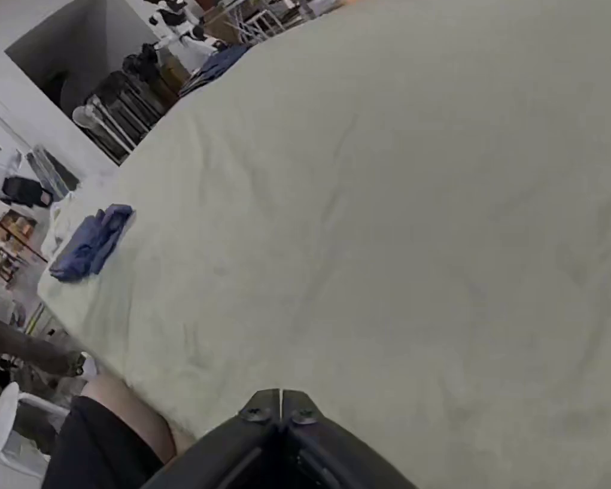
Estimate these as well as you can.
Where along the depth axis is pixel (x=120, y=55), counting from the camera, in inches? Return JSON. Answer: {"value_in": 180}
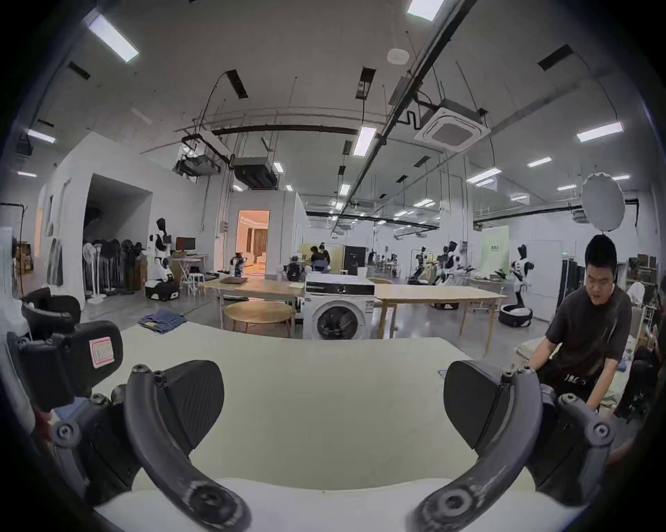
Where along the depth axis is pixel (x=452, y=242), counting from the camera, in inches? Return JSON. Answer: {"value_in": 157}
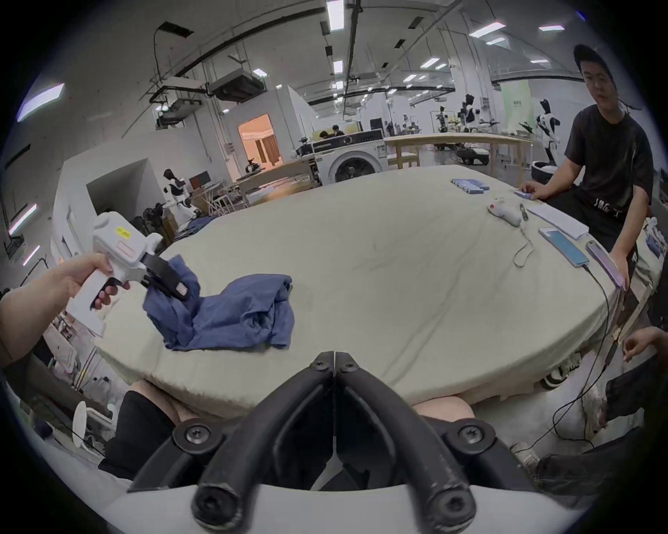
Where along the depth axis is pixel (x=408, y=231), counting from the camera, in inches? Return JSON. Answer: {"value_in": 18}
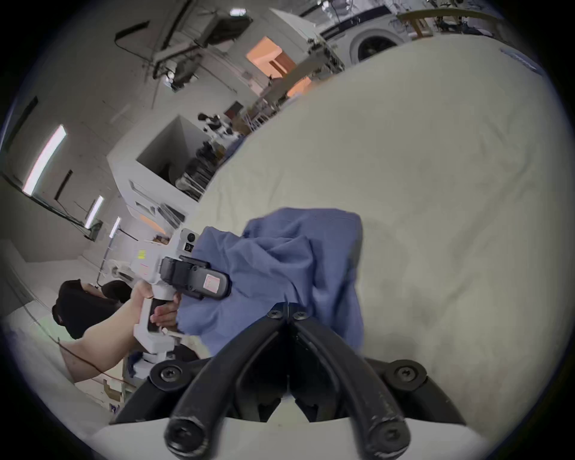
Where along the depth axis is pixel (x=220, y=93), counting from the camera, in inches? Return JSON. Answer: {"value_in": 170}
